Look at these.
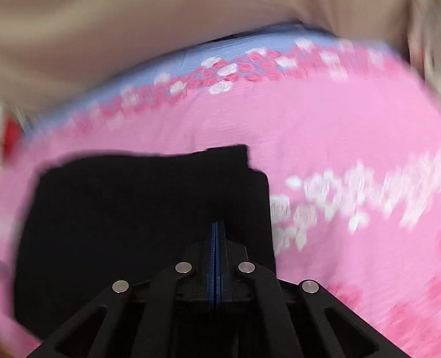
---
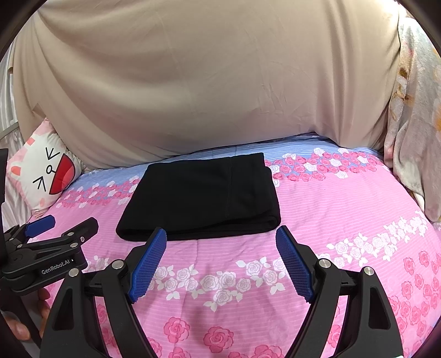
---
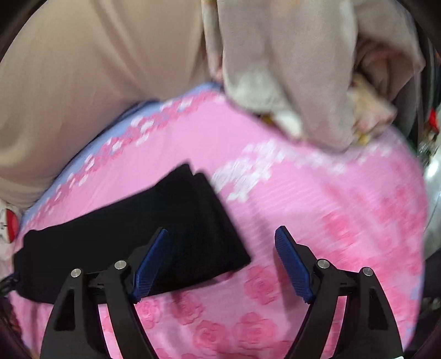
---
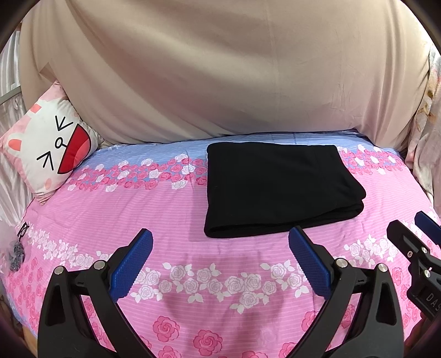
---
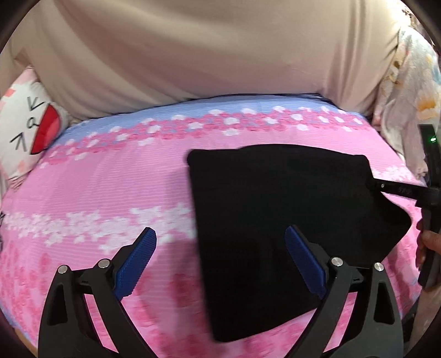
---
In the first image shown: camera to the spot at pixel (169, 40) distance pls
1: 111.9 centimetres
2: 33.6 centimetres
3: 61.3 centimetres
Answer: 2
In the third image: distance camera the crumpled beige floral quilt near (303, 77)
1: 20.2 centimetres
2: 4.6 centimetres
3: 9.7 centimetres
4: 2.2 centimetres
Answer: 1
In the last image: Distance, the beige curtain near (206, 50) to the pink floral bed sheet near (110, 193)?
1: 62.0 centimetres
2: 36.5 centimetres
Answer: 2
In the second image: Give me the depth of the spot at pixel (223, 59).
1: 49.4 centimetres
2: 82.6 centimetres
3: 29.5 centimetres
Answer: 3
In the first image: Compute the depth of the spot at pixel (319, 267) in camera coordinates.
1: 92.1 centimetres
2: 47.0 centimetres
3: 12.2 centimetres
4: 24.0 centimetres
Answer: 3
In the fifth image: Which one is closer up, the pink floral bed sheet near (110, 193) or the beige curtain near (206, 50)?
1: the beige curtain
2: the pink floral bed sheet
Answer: 2
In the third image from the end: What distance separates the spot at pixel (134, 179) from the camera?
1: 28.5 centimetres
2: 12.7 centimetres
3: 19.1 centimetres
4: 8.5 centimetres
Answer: 1
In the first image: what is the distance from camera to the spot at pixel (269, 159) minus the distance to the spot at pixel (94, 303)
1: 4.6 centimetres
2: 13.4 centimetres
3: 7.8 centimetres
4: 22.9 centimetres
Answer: 2
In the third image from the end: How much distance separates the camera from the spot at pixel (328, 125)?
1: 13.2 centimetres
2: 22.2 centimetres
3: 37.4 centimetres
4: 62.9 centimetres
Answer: 2
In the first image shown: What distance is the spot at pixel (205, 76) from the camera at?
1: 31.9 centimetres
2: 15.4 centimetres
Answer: 1
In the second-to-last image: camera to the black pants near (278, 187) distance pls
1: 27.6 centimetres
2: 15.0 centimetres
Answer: 1
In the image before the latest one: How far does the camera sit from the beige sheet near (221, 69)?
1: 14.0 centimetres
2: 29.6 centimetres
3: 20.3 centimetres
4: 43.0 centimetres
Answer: 2
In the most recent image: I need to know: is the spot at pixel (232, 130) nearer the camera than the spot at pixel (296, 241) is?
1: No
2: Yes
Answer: 1
